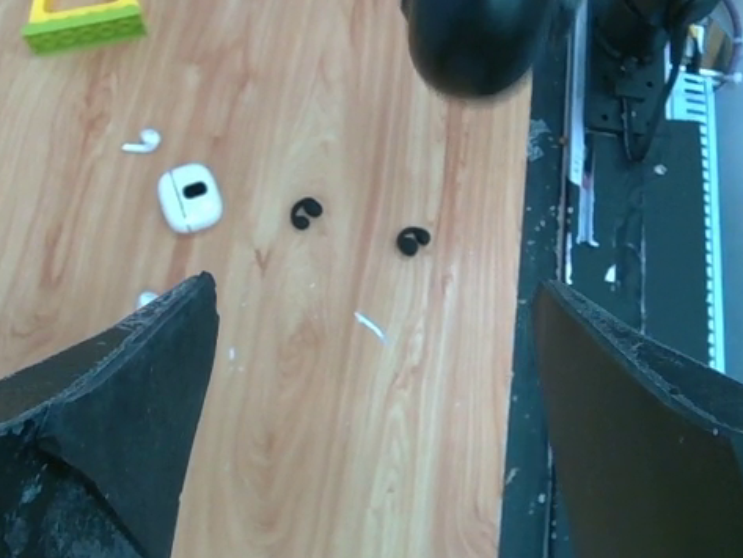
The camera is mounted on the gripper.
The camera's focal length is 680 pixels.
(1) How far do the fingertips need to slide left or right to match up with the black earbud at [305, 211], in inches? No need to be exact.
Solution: Roughly 2 inches to the left for the black earbud at [305, 211].
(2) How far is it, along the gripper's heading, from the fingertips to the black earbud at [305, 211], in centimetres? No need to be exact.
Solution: I'd say 26 centimetres.
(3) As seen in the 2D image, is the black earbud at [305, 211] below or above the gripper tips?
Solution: The black earbud at [305, 211] appears above the gripper tips in the 2D image.
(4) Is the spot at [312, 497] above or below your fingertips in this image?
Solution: In the image, the spot at [312, 497] is below the fingertips.
